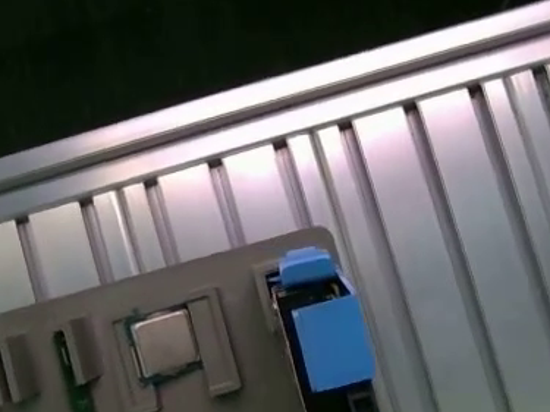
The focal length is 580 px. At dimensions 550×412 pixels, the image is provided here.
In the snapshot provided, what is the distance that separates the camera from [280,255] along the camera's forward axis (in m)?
0.33

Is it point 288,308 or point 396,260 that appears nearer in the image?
point 288,308

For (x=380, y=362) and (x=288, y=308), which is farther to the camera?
(x=380, y=362)

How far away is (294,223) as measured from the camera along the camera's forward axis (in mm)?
335

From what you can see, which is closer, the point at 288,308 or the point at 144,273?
the point at 288,308

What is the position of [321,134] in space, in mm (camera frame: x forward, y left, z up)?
(342, -27, 42)

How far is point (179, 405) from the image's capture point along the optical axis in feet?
1.04

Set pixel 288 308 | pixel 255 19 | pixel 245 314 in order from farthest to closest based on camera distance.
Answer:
pixel 255 19 → pixel 245 314 → pixel 288 308

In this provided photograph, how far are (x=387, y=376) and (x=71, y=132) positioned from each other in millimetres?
990

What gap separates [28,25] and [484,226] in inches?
43.87

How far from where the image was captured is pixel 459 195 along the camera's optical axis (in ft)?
1.11

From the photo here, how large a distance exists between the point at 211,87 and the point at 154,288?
2.911ft

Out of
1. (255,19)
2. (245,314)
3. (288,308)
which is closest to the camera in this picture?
(288,308)

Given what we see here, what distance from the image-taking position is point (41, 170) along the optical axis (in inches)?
13.37

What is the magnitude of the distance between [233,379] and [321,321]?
0.15 m

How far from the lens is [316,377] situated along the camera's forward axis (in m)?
0.17

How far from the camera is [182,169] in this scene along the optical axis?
1.119ft

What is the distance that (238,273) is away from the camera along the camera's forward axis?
1.069 ft

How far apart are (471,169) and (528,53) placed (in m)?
0.08

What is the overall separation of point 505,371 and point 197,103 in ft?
0.77

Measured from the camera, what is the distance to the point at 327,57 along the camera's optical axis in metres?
1.17

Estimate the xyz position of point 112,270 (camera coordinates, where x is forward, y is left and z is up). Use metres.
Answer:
(0.334, 0.094, -0.038)

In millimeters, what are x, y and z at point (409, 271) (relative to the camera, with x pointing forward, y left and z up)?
(332, -77, -38)
